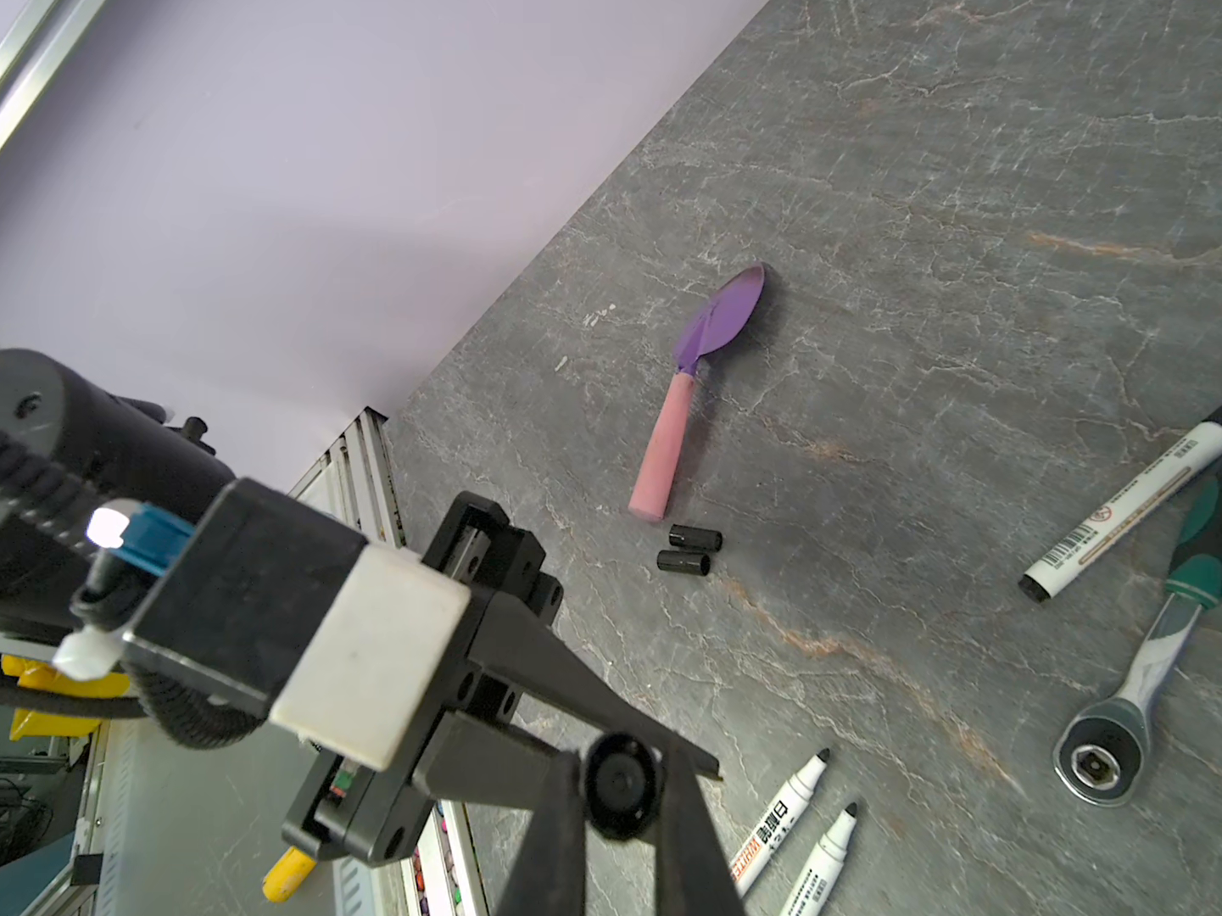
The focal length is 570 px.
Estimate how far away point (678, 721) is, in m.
0.341
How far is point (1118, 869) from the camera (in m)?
0.222
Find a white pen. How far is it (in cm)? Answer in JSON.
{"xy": [822, 868], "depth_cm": 26.8}
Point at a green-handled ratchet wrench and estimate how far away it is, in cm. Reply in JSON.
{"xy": [1105, 744], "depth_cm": 22.4}
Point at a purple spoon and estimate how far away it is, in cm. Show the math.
Position in the image: (715, 326)
Opposite edges: (633, 513), (738, 274)
Apparent span = sqrt((738 - 633)^2 + (513 - 274)^2) = 261 px
Real span: about 19.3 cm
Distance from the camera = focal length * real span / apparent span = 570 * 19.3 / 261 = 42.1 cm
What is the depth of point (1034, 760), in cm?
24.7
